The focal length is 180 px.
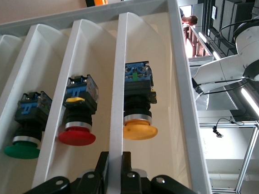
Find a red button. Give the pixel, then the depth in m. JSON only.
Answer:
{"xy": [76, 137], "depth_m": 0.179}

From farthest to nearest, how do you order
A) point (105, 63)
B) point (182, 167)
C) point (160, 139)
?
point (160, 139), point (105, 63), point (182, 167)

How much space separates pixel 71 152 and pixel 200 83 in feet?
2.077

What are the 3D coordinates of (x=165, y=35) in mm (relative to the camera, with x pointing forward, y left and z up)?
(252, -52, 87)

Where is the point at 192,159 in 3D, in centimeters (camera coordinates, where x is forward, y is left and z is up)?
(12.9, -4.6, -4.5)

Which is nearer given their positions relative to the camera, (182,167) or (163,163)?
(182,167)

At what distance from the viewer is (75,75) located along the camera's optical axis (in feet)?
0.714

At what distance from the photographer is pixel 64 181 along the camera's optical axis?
4.33 inches

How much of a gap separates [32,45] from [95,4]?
1.570 feet

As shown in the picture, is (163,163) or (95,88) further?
(163,163)

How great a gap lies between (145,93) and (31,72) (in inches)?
6.59

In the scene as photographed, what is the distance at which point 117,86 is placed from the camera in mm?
176

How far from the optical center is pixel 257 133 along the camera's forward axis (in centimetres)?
175.3

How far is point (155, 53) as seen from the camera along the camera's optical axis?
0.852ft

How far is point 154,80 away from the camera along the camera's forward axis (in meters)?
0.286

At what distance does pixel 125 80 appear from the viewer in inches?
7.20

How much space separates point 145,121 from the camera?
0.554 ft

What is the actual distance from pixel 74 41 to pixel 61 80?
0.194 ft
